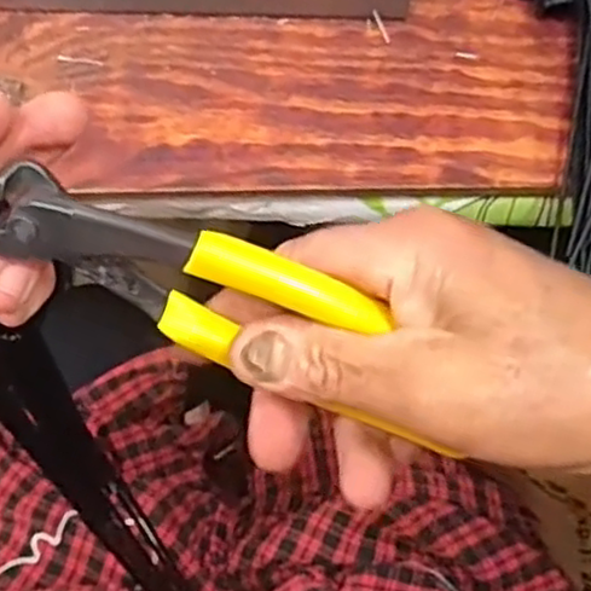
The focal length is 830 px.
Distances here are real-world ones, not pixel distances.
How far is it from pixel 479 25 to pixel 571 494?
53.0cm

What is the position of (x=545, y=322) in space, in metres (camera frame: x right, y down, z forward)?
(0.061, 0.006, 0.208)

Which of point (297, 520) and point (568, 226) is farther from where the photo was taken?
point (297, 520)

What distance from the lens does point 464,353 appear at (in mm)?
211

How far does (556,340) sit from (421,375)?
1.33 inches

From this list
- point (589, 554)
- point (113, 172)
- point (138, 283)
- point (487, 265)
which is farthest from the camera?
point (589, 554)

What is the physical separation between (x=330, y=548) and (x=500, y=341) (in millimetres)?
351

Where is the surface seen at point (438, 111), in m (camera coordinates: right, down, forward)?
(0.082, -0.106, 0.481)

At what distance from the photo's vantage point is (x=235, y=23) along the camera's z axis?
0.487 meters

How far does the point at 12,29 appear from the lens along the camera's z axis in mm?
476

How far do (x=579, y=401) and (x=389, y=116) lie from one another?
303 mm

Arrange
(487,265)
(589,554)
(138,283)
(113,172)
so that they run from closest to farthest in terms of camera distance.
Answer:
1. (487,265)
2. (138,283)
3. (113,172)
4. (589,554)

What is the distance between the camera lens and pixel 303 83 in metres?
0.478

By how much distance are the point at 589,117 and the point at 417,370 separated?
30.6 cm

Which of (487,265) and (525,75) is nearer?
(487,265)

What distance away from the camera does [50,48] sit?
476 millimetres

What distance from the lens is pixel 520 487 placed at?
859mm

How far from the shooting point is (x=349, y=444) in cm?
25.4

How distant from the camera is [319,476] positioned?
60.1 centimetres

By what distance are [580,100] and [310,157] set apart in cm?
15.6

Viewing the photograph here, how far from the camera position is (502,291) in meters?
0.213

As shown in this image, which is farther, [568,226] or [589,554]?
[589,554]

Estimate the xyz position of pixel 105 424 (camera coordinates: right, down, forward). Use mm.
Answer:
(-136, 92, 583)
